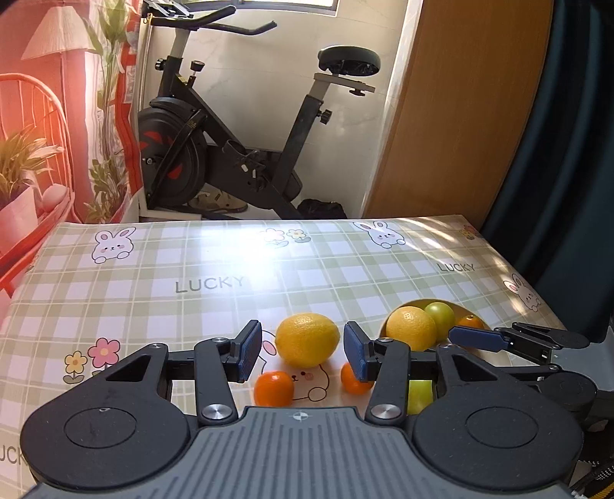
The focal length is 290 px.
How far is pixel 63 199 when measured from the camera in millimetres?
469

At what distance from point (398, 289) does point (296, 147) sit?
0.719 m

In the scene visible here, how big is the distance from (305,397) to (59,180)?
0.639m

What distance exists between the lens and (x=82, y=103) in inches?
18.33

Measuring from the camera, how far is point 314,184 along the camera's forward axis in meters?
1.339

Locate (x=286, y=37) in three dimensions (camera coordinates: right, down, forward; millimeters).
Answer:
(-61, -913, 920)

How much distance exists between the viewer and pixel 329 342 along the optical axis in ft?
0.857

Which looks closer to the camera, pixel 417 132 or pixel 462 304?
pixel 462 304

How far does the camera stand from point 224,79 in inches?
42.51

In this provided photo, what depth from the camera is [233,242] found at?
41.5 centimetres

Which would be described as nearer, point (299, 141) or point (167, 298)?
point (167, 298)

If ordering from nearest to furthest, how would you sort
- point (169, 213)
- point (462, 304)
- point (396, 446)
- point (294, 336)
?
1. point (396, 446)
2. point (294, 336)
3. point (462, 304)
4. point (169, 213)

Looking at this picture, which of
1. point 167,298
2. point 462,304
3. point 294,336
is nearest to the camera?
point 294,336

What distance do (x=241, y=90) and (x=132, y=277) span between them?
3.631 feet

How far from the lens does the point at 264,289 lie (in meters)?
0.354

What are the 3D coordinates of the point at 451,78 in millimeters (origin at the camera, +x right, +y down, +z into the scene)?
(314, -377, 449)

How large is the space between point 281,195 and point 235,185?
194 millimetres

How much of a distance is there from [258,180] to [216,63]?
62.3 centimetres

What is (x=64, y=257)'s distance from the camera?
32.7 cm

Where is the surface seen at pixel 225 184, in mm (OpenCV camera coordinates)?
(-306, -301, 1109)

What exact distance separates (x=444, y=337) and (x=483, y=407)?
0.281 m

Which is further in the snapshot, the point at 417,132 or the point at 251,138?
the point at 251,138

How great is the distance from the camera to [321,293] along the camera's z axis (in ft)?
1.196
